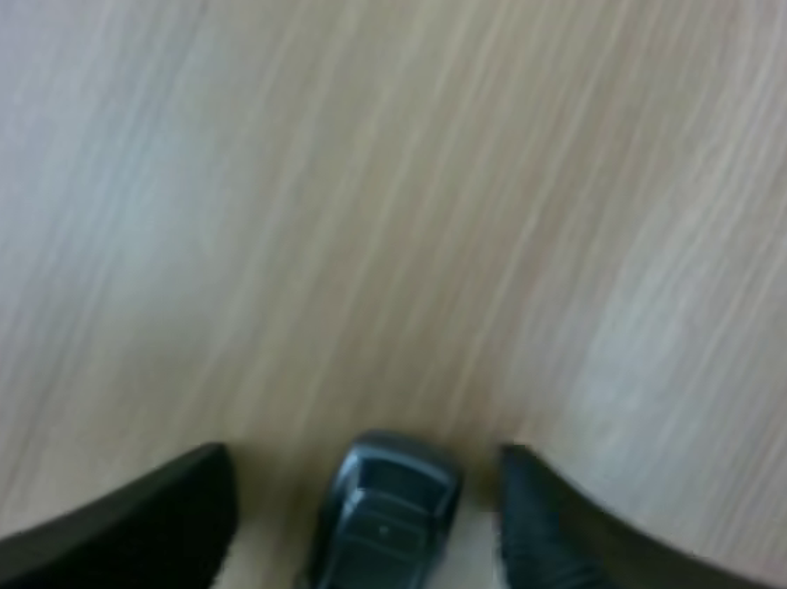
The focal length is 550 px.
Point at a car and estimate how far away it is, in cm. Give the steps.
Position in the image: (375, 542)
Endpoints: (317, 532), (431, 571)
Size in pixels = √((431 - 317)² + (571 - 532)²) = 120 px
Physical size ≈ 1.9 cm
Distance from the camera = focal length × physical size / size in pixels = 550 × 1.9 / 120 = 8.7 cm
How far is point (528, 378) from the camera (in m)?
0.100
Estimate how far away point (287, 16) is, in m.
0.087
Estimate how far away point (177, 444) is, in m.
0.098
